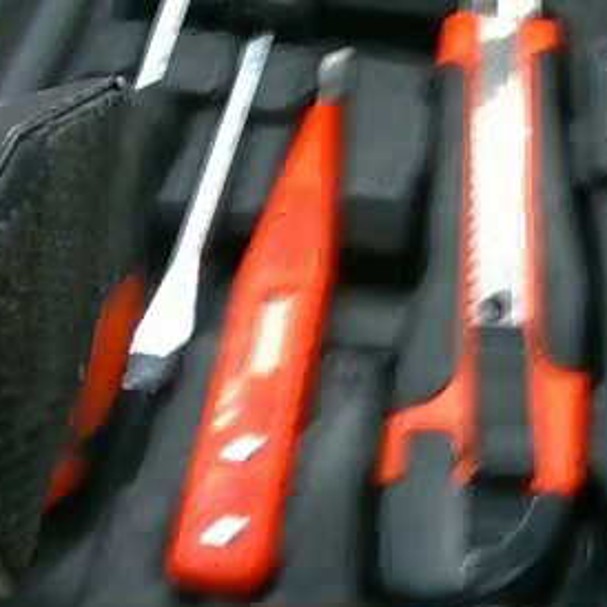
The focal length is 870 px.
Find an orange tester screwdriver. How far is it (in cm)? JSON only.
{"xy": [242, 466], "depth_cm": 14.4}
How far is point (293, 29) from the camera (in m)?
0.206
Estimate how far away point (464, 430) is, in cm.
14.8
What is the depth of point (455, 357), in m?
0.156
